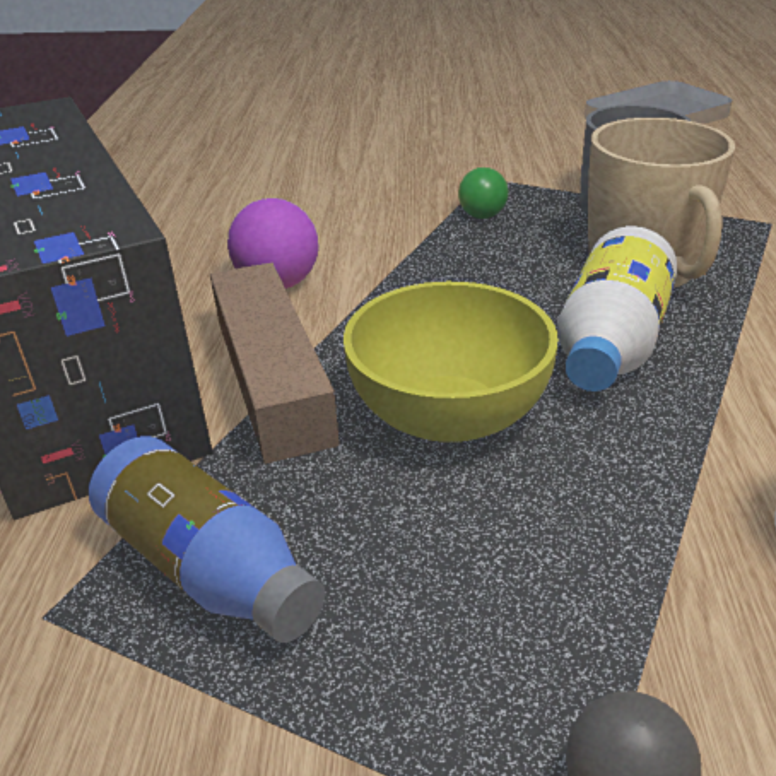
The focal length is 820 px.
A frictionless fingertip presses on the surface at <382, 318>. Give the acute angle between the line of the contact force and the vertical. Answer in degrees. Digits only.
83
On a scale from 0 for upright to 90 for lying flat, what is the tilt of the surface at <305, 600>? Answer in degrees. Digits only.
0
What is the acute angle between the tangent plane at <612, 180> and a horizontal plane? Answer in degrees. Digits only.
87
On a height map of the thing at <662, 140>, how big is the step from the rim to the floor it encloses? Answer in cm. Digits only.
9.3
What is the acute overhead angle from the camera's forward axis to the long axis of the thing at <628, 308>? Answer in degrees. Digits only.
25
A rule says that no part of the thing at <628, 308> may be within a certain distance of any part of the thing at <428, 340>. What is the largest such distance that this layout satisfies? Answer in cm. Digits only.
1.0
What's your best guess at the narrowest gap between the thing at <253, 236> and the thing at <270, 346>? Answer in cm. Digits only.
1.0
